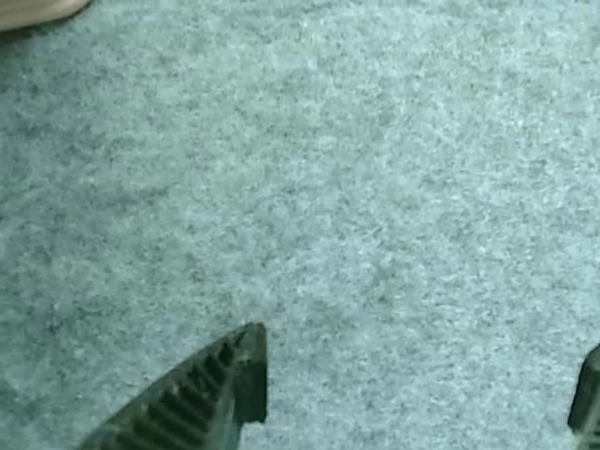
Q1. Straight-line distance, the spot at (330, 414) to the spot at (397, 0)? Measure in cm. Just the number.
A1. 12.7

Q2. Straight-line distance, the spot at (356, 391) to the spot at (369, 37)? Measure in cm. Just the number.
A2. 10.6

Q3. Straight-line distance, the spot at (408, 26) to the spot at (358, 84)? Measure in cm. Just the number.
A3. 2.7

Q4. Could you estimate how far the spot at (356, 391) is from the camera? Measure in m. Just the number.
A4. 0.160

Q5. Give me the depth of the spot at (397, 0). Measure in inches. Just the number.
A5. 7.5

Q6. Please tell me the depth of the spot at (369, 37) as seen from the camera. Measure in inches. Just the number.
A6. 7.4

